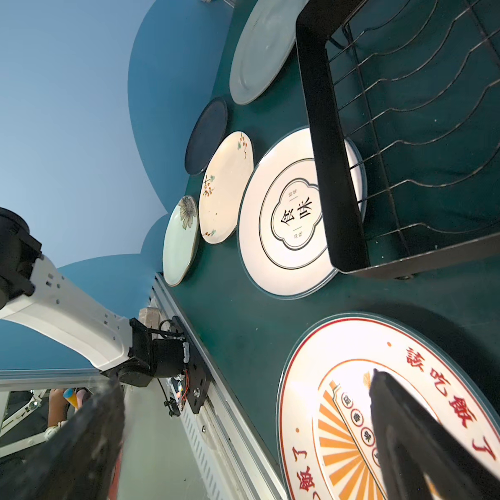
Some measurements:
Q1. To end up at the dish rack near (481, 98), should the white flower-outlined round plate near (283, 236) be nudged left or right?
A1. right

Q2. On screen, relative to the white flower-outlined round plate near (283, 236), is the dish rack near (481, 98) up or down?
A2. up

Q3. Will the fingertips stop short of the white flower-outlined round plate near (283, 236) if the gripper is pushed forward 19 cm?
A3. yes

